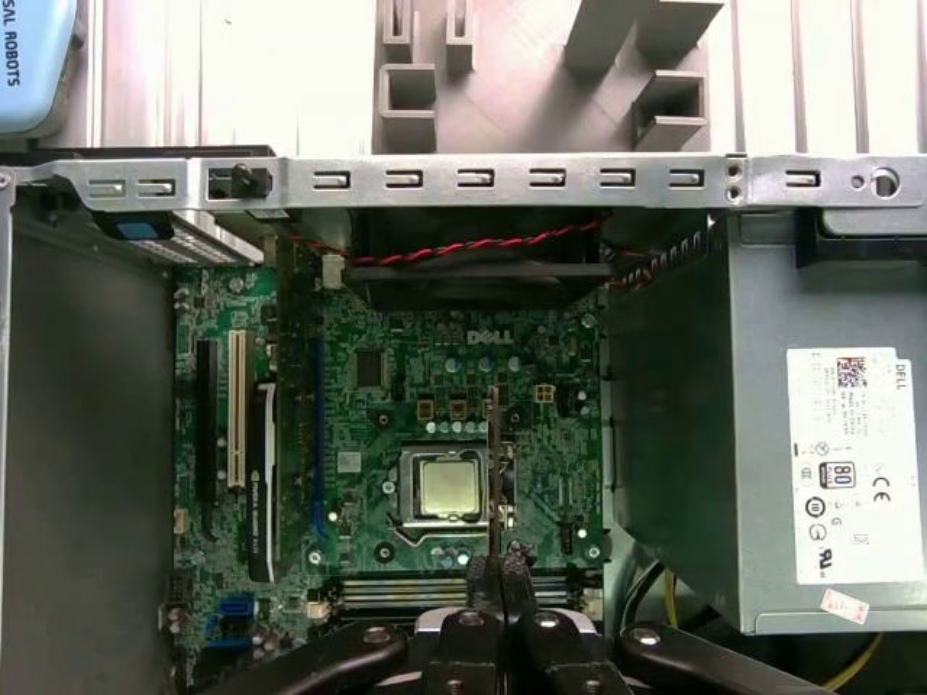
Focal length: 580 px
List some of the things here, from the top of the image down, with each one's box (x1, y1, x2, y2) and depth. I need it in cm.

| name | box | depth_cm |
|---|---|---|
| black cooling fan | [346, 207, 611, 310] | 18.9 |
| gray power supply | [611, 213, 927, 634] | 19.0 |
| green motherboard | [165, 242, 605, 683] | 32.7 |
| silver processor chip | [419, 459, 481, 517] | 32.2 |

